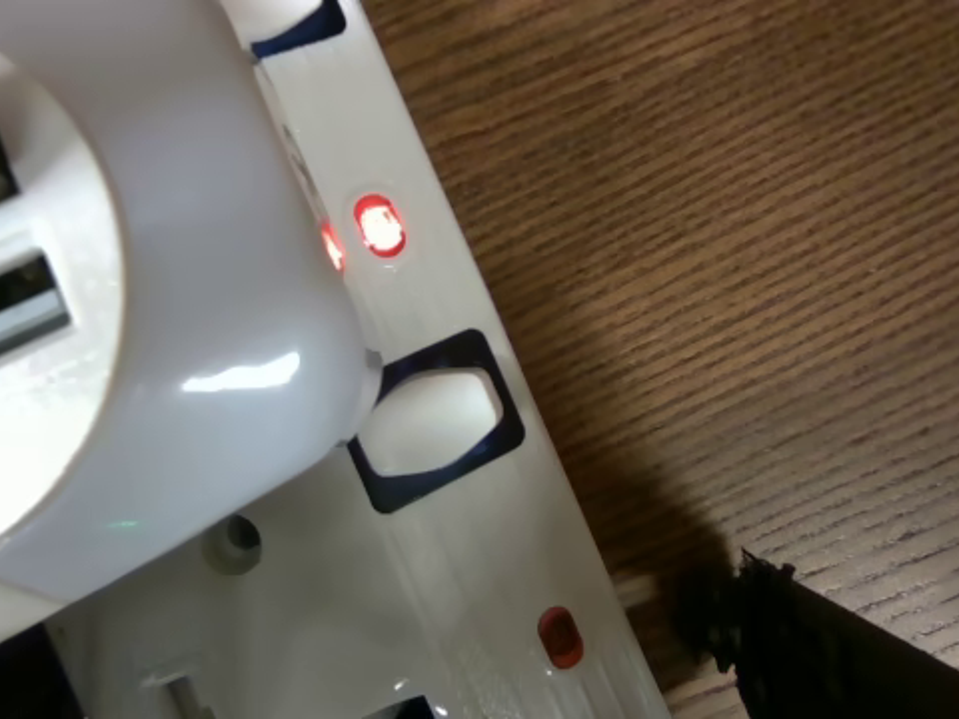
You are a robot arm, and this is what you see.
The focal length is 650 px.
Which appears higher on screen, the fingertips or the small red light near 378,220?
The small red light near 378,220.
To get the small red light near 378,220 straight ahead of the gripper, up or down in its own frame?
Up.
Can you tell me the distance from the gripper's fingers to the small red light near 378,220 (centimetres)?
About 5.4 centimetres.
